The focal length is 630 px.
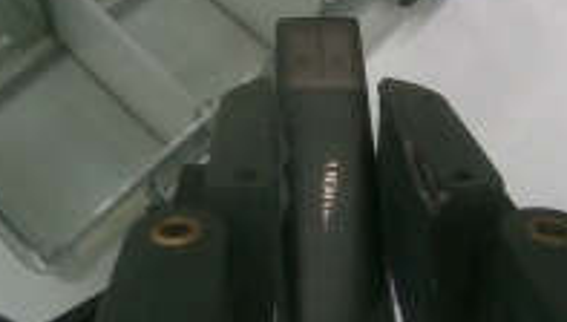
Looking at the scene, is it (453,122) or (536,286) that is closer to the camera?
(536,286)

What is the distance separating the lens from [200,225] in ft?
0.238

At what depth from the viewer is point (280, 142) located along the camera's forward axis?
9.3cm

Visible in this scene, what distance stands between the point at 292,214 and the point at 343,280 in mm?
12

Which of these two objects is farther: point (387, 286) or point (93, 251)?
point (93, 251)

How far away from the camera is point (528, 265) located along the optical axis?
0.067 m

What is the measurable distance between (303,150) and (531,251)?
0.040 m

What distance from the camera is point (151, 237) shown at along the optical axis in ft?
0.234

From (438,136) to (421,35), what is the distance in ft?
0.478

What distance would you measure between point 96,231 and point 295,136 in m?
0.061

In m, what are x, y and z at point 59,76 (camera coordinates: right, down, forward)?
(-0.069, -0.026, 0.188)

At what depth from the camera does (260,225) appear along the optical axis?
76 millimetres

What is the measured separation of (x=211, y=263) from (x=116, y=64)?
0.116 meters

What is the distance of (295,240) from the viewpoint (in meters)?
0.092

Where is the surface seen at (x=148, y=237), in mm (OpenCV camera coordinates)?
(-15, 8, 71)

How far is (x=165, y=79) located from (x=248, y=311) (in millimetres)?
85

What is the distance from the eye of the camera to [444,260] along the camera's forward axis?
0.076 metres

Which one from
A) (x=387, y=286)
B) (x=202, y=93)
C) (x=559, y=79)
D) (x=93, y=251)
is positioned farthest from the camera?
(x=559, y=79)

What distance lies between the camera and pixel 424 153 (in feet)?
0.266

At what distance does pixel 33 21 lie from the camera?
177 millimetres

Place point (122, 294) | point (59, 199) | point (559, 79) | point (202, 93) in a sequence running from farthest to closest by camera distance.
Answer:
1. point (559, 79)
2. point (202, 93)
3. point (59, 199)
4. point (122, 294)

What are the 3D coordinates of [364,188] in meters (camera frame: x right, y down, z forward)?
(0.012, 0.004, 0.096)

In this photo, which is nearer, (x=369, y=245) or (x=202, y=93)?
(x=369, y=245)
